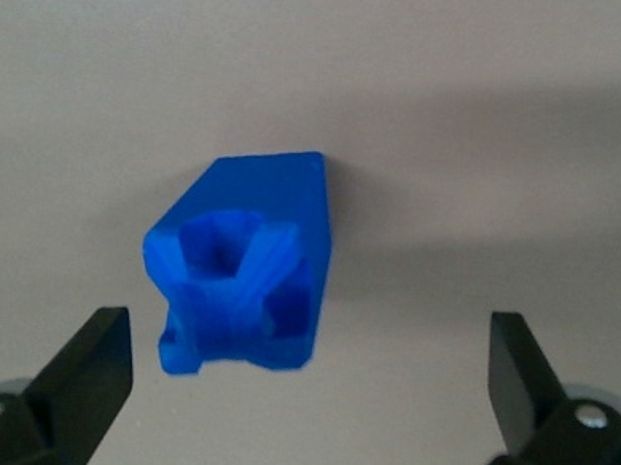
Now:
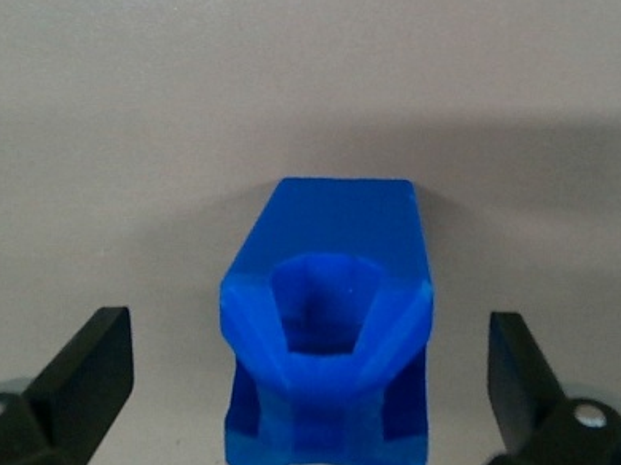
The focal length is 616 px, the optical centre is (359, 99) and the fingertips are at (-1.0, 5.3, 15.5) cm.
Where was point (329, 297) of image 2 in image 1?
[232, 243]
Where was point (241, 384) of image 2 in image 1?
[169, 313]
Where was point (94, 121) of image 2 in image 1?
[59, 126]
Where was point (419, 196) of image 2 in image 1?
[327, 164]
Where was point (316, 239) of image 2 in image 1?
[223, 201]
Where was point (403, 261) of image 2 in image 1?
[283, 211]
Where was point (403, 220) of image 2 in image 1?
[301, 182]
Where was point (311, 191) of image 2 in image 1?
[237, 167]
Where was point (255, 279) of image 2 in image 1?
[166, 232]
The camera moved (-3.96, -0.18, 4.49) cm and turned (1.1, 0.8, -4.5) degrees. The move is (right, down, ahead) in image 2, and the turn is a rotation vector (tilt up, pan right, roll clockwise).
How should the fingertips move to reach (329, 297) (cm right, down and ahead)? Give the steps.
Same point in image 1: (232, 243)
Lens distortion: small
Corrected for the turn = (232, 243) rotated by (-1.1, -0.8, 4.5) degrees = (211, 245)
Shift in x = 211 − 329 = -118 px
Pixels from centre = 211 − 359 = -148 px
Depth = (focal length × move right − pixels from centre × move ahead) / shift = (616 × (-3.96) − (-148) × 4.49) / (-118) = (-2439.36 − (-664.52)) / (-118) = -1774.84 / (-118) = 15.0 cm
Right of the camera = (x − centre x) × depth / focal length = (329 − 359) × 15.0 / 616 = -0.7 cm
Down from the camera = (y − centre y) × depth / focal length = (297 − 99) × 15.0 / 616 = 4.8 cm
From the fingertips = (right, down, depth) − fingertips = (-0.7, 4.8, 15.0) − (-1.0, 5.3, 15.5) = (0.3, -0.5, -0.5) cm
If I closed now, would that point be between the fingertips? yes
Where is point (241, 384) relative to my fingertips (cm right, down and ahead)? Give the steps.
Same point in image 1: (169, 313)
Lens distortion: small
Corrected for the turn = (169, 313) rotated by (-1.1, -0.8, 4.5) degrees = (141, 311)
Shift in x = 141 − 241 = -100 px
Pixels from centre = 141 − 359 = -218 px
Depth = (focal length × move right − pixels from centre × move ahead) / shift = (616 × (-3.96) − (-218) × 4.49) / (-100) = (-2439.36 − (-978.82)) / (-100) = -1460.54 / (-100) = 14.6 cm
Right of the camera = (x − centre x) × depth / focal length = (241 − 359) × 14.6 / 616 = -2.8 cm
Down from the camera = (y − centre y) × depth / focal length = (384 − 99) × 14.6 / 616 = 6.8 cm
From the fingertips = (right, down, depth) − fingertips = (-2.8, 6.8, 14.6) − (-1.0, 5.3, 15.5) = (-1.8, 1.5, -0.9) cm
If I closed now, would that point be between the fingertips? maybe
